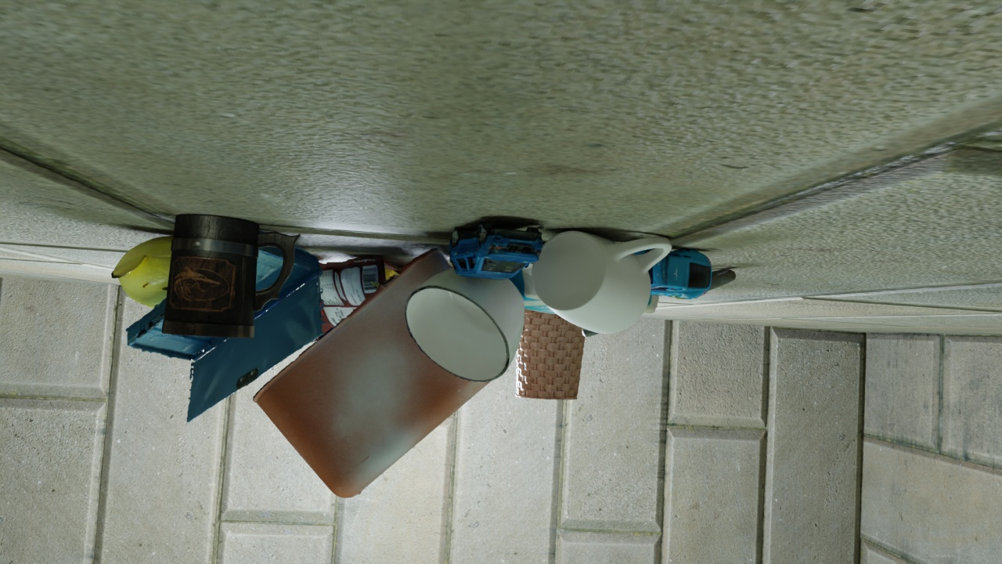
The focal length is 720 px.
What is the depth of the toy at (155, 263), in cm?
85.6
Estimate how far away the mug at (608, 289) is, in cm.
61.3
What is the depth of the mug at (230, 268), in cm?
67.6
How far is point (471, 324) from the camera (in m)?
0.661
